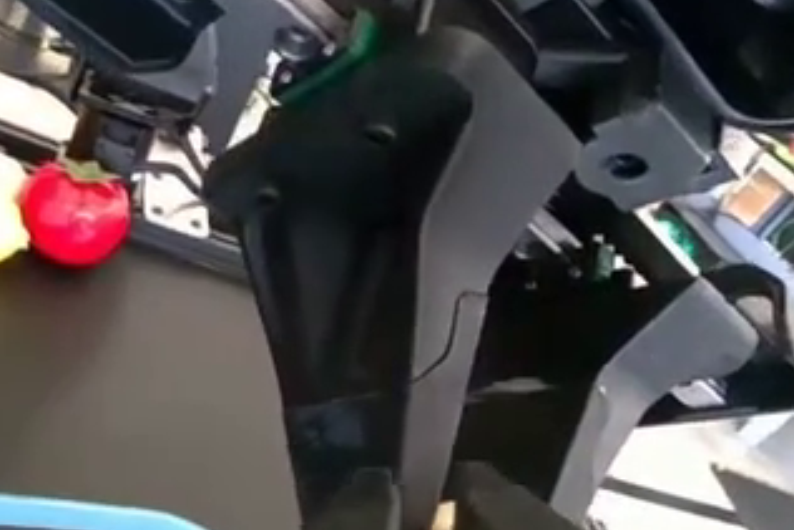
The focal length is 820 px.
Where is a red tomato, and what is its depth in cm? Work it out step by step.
Location: (71, 197)
Opposite edges: (23, 214), (129, 214)
Span in the image = 129 − 23 = 106 px
Actual span ≈ 6.5 cm
Depth = focal length × actual span / span in the image = 820 × 6.5 / 106 = 50.3 cm
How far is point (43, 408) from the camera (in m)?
0.441
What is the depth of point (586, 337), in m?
0.150
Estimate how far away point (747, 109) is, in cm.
14.4
